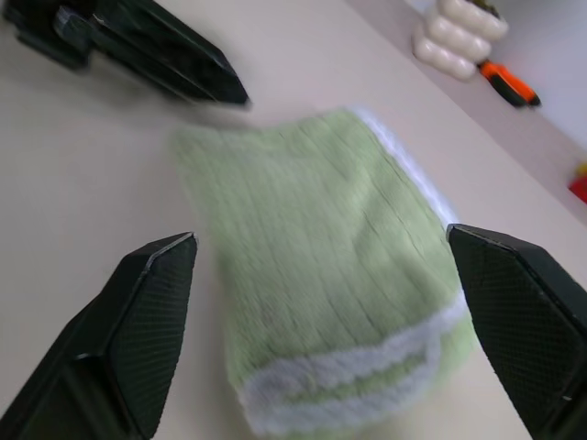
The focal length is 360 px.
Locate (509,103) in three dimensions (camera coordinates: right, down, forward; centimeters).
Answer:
(29.6, -15.7, 48.2)

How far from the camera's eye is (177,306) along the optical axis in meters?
0.086

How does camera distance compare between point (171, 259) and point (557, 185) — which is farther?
point (557, 185)

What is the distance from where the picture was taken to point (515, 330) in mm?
72

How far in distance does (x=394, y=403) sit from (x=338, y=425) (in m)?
0.021

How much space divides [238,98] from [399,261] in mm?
121

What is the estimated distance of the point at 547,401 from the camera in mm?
63

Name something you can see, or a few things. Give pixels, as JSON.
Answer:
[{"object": "towel", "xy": [321, 276]}]

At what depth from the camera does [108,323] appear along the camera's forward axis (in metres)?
0.060

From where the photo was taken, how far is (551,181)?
1.212ft

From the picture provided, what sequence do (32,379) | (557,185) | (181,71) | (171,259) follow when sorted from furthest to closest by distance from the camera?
1. (557,185)
2. (181,71)
3. (171,259)
4. (32,379)

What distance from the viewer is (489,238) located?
8.3cm

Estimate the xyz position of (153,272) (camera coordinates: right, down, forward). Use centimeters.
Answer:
(-2.7, 1.1, 7.2)

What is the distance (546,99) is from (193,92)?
0.521m

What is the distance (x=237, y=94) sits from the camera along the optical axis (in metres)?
0.196

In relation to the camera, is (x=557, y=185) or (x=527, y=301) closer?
(x=527, y=301)

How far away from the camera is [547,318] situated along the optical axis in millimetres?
63

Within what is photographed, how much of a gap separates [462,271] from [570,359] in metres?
0.038
